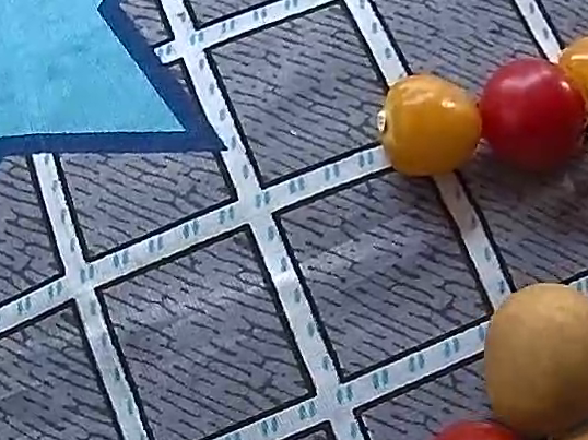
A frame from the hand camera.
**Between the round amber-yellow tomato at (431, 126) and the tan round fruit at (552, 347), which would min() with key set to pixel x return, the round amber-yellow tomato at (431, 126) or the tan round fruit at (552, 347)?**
the round amber-yellow tomato

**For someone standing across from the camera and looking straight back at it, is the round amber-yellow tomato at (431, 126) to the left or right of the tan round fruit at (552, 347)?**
right

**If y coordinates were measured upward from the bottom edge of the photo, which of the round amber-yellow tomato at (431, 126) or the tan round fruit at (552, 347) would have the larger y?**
the round amber-yellow tomato

